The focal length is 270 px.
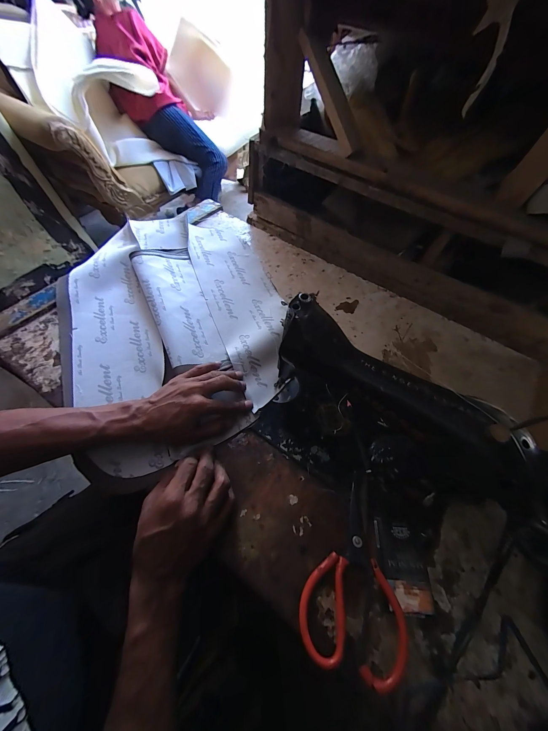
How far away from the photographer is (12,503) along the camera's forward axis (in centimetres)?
95.1

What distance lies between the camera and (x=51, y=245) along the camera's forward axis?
4.229ft

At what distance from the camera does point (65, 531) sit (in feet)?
1.470

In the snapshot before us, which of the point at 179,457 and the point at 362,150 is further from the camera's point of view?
the point at 362,150

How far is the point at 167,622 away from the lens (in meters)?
0.275

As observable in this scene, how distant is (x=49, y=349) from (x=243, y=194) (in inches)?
90.63

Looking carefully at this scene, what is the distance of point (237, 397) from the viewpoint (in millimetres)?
432

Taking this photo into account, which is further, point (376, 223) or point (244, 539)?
point (376, 223)

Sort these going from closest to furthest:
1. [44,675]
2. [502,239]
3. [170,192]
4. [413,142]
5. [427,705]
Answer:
[44,675], [427,705], [502,239], [413,142], [170,192]

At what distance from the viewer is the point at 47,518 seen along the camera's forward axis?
47.3 cm

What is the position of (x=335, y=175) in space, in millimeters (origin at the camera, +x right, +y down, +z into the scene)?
(131, -405, 566)

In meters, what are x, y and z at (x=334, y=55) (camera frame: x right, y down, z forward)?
(0.135, -0.696, 0.596)

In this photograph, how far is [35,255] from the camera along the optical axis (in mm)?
1268

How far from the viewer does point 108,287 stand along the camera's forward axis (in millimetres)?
534

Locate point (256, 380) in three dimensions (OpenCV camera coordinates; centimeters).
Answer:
(-3.0, 2.5, 45.0)

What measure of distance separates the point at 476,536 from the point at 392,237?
0.590 metres

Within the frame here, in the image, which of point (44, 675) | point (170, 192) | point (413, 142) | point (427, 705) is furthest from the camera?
point (170, 192)

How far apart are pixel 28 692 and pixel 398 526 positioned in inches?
14.65

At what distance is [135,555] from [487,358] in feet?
2.077

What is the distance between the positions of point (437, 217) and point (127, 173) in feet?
5.178

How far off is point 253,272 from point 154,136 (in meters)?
1.553

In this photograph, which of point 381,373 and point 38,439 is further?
point 38,439

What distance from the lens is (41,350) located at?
17.80 inches
